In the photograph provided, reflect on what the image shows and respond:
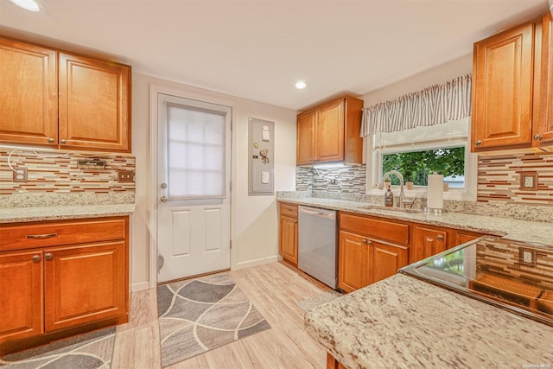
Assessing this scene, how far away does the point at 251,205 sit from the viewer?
3.02m

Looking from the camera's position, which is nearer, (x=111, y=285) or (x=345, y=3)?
(x=345, y=3)

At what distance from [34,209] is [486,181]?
140 inches

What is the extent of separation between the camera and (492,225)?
144 centimetres

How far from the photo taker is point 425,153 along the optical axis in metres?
2.34

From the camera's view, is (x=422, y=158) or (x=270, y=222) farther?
(x=270, y=222)

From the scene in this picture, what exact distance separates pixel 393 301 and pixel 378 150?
244 cm

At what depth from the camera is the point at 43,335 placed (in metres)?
1.57

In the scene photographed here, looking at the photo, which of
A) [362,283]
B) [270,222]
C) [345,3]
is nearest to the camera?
[345,3]

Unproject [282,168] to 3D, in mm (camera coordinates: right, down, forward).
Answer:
(92, -233, 3270)

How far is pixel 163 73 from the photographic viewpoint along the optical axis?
2.33 metres

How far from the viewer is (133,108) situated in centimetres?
231

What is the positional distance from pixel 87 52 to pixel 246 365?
2.67m

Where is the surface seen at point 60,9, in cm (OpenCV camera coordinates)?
(-137, -110, 146)

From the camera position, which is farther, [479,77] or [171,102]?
[171,102]

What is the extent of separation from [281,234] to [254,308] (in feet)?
4.06

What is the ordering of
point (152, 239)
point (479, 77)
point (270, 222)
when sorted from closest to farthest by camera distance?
1. point (479, 77)
2. point (152, 239)
3. point (270, 222)

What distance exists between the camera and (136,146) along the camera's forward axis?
2.33 metres

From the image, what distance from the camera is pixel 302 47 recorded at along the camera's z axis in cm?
183

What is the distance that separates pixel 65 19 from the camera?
5.06 ft

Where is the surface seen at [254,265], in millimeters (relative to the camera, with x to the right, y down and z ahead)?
(-290, 1068, 3029)

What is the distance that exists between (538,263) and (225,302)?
209cm

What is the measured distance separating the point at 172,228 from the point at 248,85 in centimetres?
178
